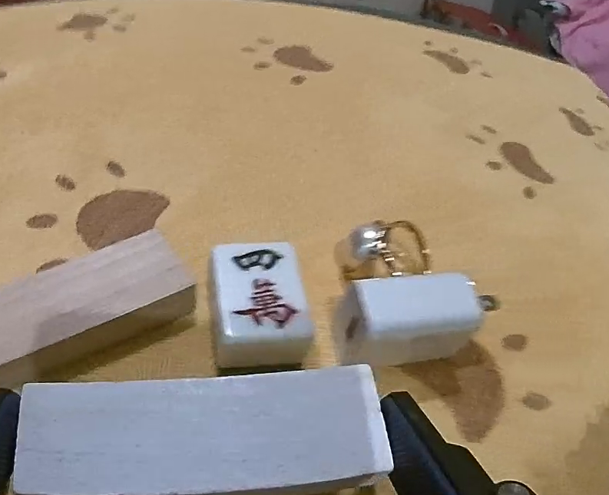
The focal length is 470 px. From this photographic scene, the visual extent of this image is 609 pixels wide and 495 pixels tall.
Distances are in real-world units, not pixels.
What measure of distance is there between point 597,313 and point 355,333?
0.146 meters

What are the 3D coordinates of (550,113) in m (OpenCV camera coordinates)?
(0.216, -0.112, 0.358)

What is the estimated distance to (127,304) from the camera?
0.453 feet

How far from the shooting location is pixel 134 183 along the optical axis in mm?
196

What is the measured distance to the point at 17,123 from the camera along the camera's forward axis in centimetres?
21.3

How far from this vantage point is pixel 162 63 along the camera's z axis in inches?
10.98

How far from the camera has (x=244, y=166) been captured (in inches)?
8.60

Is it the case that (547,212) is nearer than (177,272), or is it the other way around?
(177,272)

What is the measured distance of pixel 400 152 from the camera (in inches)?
9.99

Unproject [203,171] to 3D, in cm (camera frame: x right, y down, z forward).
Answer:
(-4.5, -3.5, 21.0)

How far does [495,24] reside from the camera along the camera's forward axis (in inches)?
55.27

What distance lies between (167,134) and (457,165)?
159 millimetres

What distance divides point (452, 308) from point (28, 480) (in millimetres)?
128

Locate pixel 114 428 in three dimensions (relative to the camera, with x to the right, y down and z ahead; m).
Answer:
(-0.042, 0.041, 0.095)

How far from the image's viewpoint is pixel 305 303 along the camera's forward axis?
14.7 cm

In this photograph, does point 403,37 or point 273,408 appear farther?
point 403,37

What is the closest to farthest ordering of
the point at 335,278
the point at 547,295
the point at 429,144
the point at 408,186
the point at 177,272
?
the point at 177,272, the point at 335,278, the point at 547,295, the point at 408,186, the point at 429,144

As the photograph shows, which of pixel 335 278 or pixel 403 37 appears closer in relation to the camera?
pixel 335 278

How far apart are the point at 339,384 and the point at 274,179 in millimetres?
123

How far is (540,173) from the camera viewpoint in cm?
27.9

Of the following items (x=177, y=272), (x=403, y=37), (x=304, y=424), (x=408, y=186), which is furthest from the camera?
(x=403, y=37)

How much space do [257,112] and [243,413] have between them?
187 millimetres

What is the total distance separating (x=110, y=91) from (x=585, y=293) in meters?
0.280
